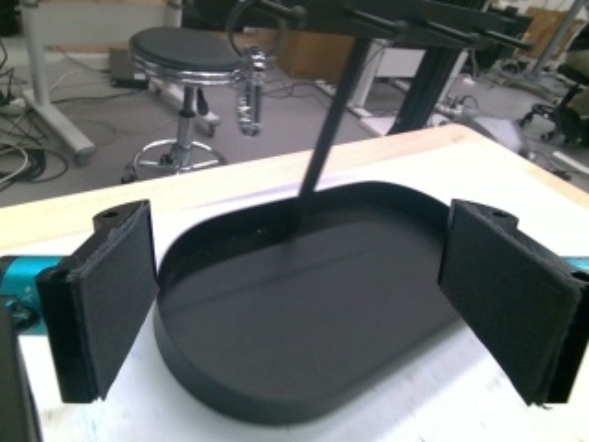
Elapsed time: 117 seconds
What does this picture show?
A black tray-like stand with a post and hooks sits on a light table between two dark gripper pads, with a stool, cables and office furniture in the background.
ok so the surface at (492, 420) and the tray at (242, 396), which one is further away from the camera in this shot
The surface at (492, 420).
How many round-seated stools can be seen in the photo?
One stool
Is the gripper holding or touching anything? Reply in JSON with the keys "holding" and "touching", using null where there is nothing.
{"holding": null, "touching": null}
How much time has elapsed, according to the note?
The elapsed time is 117 seconds.
